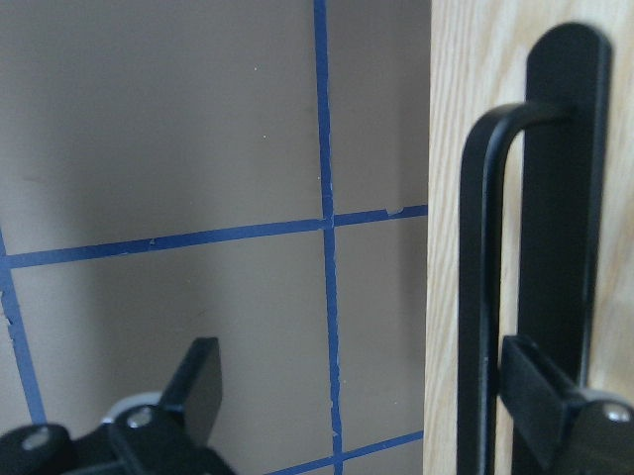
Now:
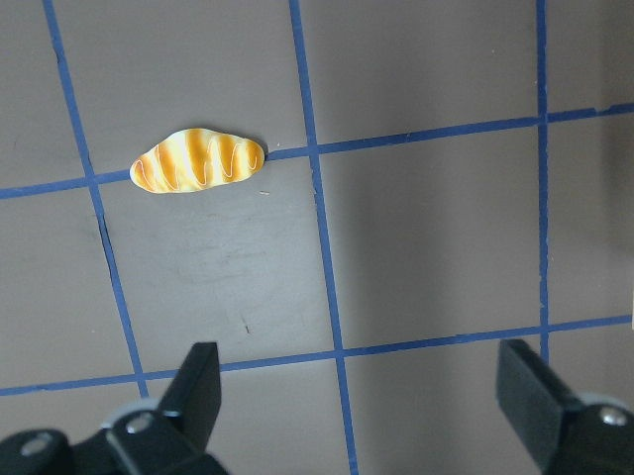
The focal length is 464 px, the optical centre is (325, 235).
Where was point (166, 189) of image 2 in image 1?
out of view
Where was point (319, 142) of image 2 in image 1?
[12, 252]
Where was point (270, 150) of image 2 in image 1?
out of view
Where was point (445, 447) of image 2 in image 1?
out of view
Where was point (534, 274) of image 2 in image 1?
[324, 400]
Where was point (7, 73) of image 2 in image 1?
out of view
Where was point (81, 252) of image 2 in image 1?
out of view
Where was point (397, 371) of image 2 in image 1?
out of view
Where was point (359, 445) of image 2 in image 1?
out of view
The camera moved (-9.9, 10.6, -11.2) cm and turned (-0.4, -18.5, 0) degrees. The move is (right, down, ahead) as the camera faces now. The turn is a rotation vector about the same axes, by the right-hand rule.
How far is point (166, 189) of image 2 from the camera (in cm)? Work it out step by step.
Same point in image 1: out of view, so can't triangulate
Depth ≈ 47.3 cm
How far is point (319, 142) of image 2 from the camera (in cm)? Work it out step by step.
Same point in image 1: (12, 252)
Lens distortion: small
Corrected for the turn = (12, 252) rotated by (0.4, 18.5, 0) degrees = (196, 247)
Parallax in x = 196 - 319 = -123 px
Pixels from centre = 196 - 325 = -129 px
Depth = (focal length · move right - pixels from centre · move ahead) / parallax = (464 · (-9.9) - (-129) · (-11.2)) / (-123) = (-4593.6 - 1444.8) / (-123) = -6038.4 / (-123) = 49.1 cm
